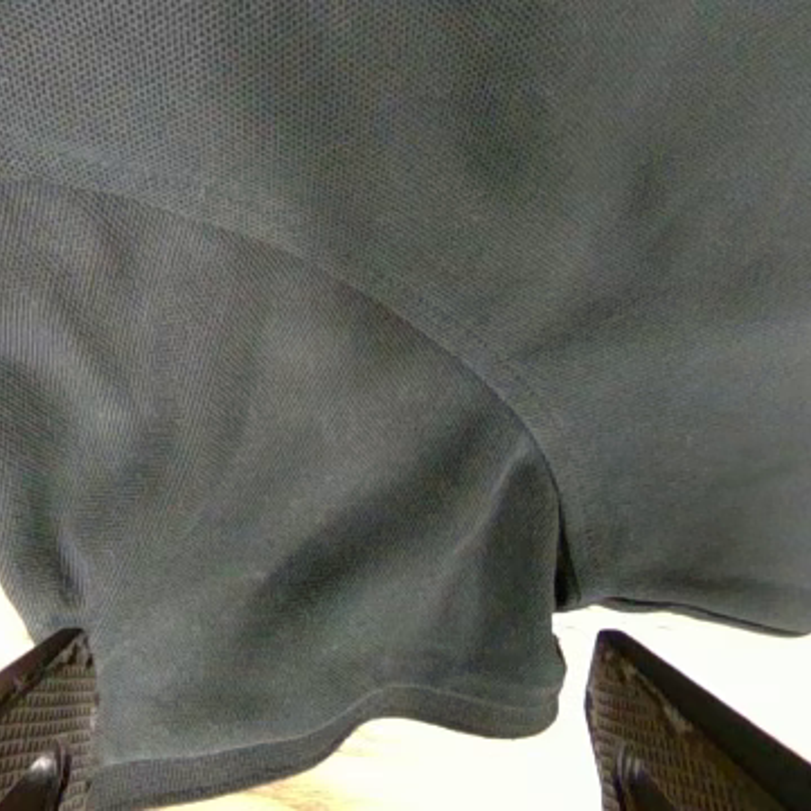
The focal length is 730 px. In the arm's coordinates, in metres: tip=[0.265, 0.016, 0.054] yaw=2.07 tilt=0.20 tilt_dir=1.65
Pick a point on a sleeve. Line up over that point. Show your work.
Sleeve: pixel (300, 451)
Going straight down, the gripper lands at: (283, 404)
Error right in the image ~ 0.004 m
Error up in the image ~ -0.012 m
Image right, in the arm's axes = (cos(yaw), sin(yaw)) = (cos(2.07), sin(2.07)) = (-0.479, 0.878)
Image up, in the arm's axes = (-sin(yaw), cos(yaw)) = (-0.878, -0.479)
Move = error right * image right + error up * image up = 0.004 * (-0.479, 0.878) + (-0.012) * (-0.878, -0.479) = (0.009, 0.009) m
New position = tip + move = (0.265, 0.016) + (0.009, 0.009) = (0.274, 0.025) m
Length of the move = sqrt(0.009**2 + 0.009**2) = 0.013 m
Lined up before moving (within 0.02 m)? 0.013 < 0.02, so yes
